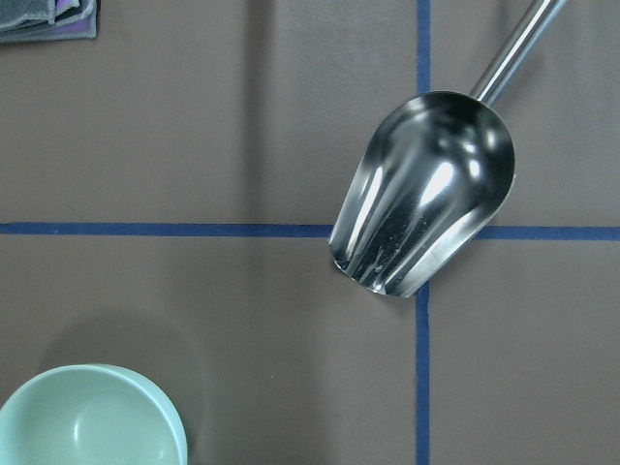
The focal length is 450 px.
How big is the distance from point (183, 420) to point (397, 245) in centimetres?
21.4

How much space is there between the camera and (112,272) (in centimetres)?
35.6

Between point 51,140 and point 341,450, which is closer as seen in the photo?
point 341,450

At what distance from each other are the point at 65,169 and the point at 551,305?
0.392 metres

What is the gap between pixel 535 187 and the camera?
1.091ft

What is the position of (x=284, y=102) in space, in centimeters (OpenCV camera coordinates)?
(-2.1, -10.1, 35.1)

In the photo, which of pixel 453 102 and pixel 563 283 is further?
pixel 563 283

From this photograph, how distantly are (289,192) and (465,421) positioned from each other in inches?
8.50

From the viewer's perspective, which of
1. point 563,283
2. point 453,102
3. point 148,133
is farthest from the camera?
point 148,133

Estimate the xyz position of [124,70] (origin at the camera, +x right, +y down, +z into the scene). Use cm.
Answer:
(-15.1, -13.1, 36.3)

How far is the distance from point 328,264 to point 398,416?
124 mm

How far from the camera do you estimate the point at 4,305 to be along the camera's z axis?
363 mm

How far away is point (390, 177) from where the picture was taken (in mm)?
316

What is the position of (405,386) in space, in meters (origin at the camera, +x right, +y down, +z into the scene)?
(0.070, 0.116, 0.335)

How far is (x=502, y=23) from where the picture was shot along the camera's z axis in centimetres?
34.0

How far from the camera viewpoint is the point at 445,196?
313mm

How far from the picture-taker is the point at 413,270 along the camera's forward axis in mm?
318

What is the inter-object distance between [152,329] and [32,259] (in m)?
0.115

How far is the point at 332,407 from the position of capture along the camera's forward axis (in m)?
0.338

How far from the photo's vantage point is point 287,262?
0.346m

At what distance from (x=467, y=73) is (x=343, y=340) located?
22.4 cm

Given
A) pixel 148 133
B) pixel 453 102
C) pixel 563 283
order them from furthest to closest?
pixel 148 133 → pixel 563 283 → pixel 453 102

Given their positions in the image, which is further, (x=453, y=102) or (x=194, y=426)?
(x=194, y=426)
